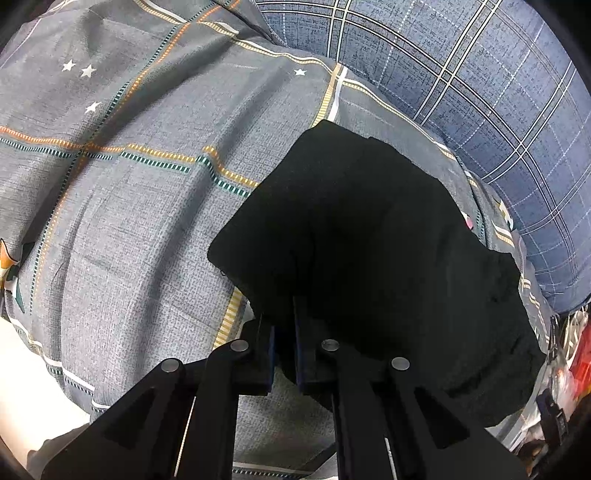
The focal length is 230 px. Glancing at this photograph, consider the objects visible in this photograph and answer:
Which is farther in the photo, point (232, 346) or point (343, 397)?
point (232, 346)

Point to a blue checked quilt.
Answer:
[462, 74]

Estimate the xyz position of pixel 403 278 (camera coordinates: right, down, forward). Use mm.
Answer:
(69, 22, 118)

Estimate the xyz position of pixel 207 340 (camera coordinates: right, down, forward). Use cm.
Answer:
(-4.7, 6.0, 12.5)

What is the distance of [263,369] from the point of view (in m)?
0.069

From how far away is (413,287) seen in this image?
116mm

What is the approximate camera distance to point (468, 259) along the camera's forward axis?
0.449 ft

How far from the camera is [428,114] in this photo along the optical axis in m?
0.231

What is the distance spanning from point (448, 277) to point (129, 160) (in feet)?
0.829

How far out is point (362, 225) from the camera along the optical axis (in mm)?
129

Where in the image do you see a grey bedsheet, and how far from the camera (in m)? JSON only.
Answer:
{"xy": [148, 207], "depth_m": 0.134}

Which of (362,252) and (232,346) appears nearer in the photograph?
(232,346)

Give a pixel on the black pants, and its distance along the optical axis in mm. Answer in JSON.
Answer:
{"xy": [369, 240], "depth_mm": 127}

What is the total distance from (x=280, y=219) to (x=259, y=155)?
6.3 centimetres

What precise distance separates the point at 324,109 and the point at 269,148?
0.079 metres

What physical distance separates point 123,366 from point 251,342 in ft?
0.317

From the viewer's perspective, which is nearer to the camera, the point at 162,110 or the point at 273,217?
the point at 273,217

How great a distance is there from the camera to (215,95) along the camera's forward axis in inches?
6.69

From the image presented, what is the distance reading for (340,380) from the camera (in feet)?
0.193

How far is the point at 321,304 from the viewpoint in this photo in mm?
121
